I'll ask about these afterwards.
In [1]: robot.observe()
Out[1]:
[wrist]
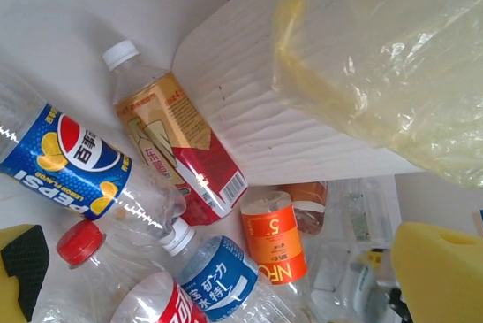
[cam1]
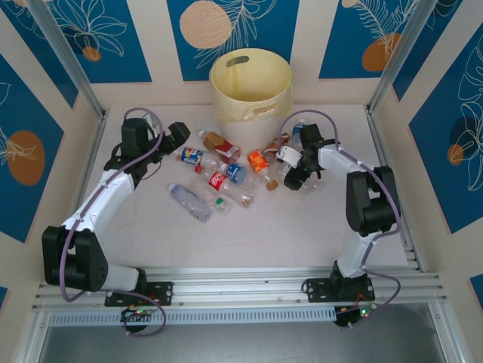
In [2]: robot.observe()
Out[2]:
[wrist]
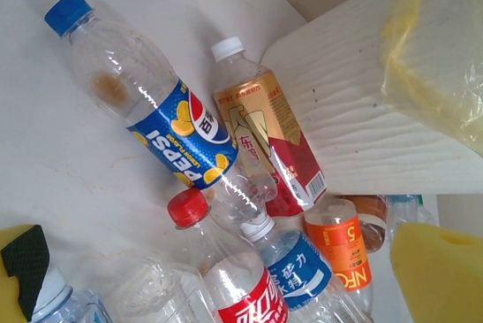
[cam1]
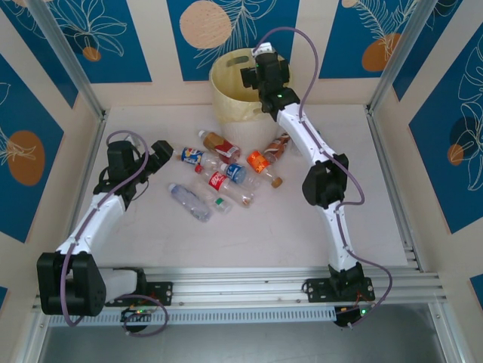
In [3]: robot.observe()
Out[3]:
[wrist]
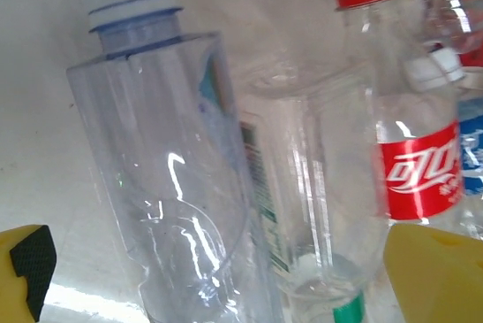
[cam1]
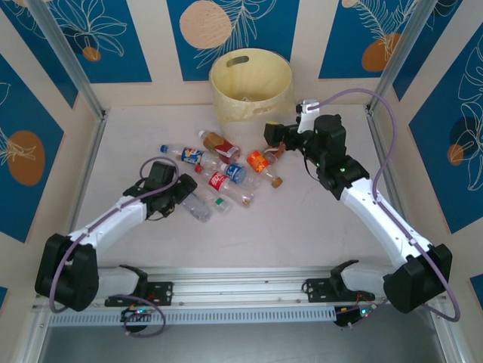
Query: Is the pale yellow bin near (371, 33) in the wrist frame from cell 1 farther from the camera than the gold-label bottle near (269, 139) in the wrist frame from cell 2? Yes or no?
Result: No
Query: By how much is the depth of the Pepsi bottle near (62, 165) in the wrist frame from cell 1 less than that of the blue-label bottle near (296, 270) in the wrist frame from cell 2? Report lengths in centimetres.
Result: 7.7
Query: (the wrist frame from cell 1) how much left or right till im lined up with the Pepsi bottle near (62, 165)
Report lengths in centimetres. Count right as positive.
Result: -10.3
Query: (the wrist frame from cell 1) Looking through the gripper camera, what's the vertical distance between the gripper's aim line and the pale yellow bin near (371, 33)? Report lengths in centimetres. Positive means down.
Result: -2.4
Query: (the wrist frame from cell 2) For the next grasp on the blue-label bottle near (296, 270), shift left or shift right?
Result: right
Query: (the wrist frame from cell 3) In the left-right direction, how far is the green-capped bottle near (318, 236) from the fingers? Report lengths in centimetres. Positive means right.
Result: +4.6
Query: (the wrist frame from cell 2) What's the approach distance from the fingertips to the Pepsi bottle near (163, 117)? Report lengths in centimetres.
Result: 15.3
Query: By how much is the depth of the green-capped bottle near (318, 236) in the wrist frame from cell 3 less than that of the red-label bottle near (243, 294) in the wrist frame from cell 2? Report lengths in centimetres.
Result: 9.9
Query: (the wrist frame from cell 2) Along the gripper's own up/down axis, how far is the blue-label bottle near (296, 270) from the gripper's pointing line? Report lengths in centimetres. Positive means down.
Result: +18.8
